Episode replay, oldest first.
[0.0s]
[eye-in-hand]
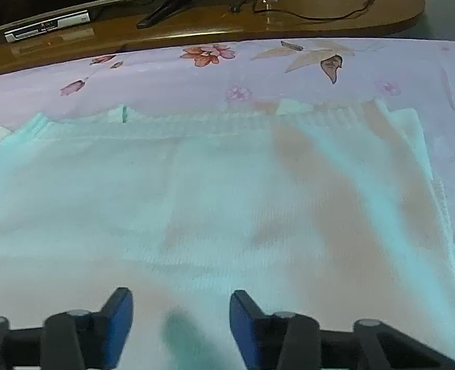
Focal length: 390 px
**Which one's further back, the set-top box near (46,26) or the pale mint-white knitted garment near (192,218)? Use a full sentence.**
Of the set-top box near (46,26) and the pale mint-white knitted garment near (192,218), the one farther from the camera is the set-top box.

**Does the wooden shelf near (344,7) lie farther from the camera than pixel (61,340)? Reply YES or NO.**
YES

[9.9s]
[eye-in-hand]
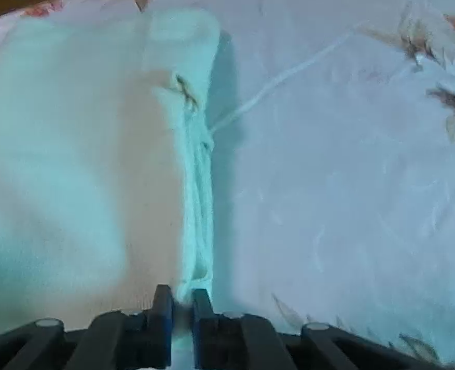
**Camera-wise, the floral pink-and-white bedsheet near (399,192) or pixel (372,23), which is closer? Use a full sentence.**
When the floral pink-and-white bedsheet near (399,192) and pixel (372,23) are compared by distance to the camera, the closer is the floral pink-and-white bedsheet near (399,192).

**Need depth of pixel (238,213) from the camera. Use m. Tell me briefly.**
Pixel (238,213) appears at a camera distance of 0.202m.

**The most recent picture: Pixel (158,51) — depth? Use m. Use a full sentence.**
Relative to the camera, pixel (158,51) sits at a depth of 0.242m.

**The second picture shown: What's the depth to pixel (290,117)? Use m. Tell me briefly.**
The distance between the lens and pixel (290,117) is 0.253m.

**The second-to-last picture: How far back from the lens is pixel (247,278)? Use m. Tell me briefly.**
The range from the camera to pixel (247,278) is 0.214m.

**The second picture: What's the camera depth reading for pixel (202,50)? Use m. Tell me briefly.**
From the lens, pixel (202,50) is about 0.244m away.

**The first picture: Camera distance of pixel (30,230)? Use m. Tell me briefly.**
The estimated depth of pixel (30,230) from the camera is 0.256m.

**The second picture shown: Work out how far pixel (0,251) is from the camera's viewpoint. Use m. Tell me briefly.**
Pixel (0,251) appears at a camera distance of 0.159m.

